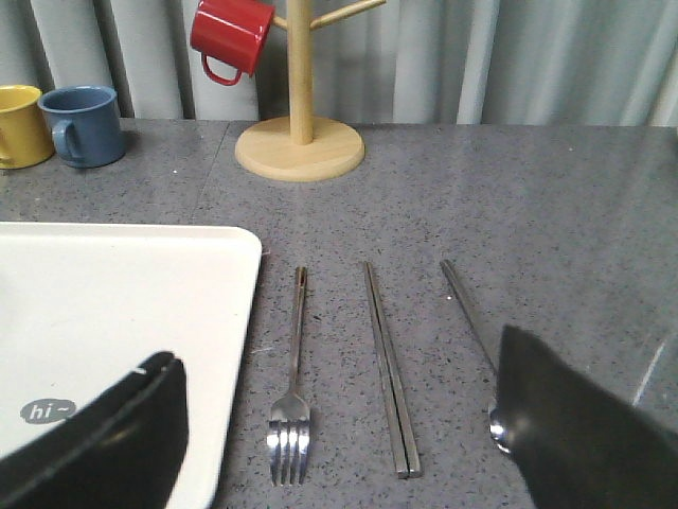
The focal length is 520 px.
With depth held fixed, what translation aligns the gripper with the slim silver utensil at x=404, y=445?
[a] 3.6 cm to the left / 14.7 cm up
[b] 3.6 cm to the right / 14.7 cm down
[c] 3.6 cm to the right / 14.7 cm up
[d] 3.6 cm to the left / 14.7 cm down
[b] 3.6 cm to the right / 14.7 cm down
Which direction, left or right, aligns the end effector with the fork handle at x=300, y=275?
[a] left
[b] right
[a] left
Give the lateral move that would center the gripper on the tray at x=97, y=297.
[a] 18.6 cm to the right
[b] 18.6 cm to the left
[b] 18.6 cm to the left
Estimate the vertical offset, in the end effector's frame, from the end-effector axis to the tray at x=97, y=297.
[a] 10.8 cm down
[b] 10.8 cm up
[a] 10.8 cm down
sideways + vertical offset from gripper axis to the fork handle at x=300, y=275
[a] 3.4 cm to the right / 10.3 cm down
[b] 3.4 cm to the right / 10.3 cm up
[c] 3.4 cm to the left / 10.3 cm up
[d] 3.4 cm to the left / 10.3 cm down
[d] 3.4 cm to the left / 10.3 cm down
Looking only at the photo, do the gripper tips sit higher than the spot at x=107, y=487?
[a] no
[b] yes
[b] yes
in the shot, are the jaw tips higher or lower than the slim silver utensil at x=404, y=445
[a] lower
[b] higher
[b] higher
